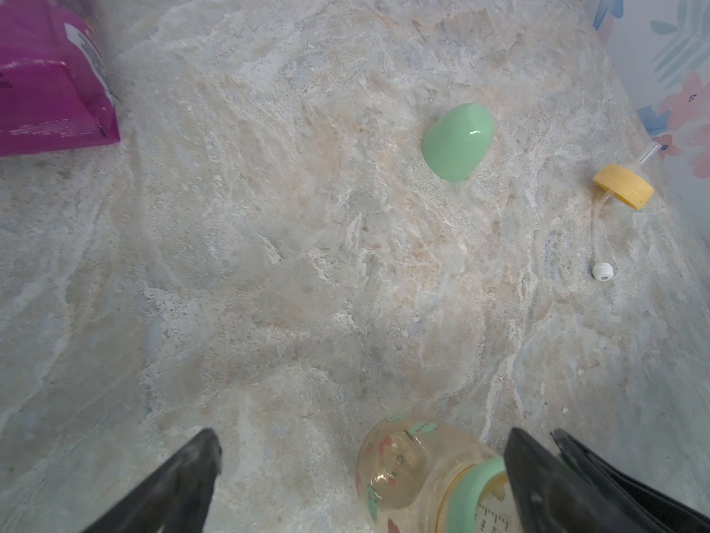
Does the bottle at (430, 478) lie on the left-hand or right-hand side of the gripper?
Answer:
Hmm, right.
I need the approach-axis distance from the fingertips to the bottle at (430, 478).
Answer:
Approximately 1.9cm.
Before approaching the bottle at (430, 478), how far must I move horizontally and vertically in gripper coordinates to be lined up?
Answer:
The gripper should go 3.0cm right and 5.3cm down.
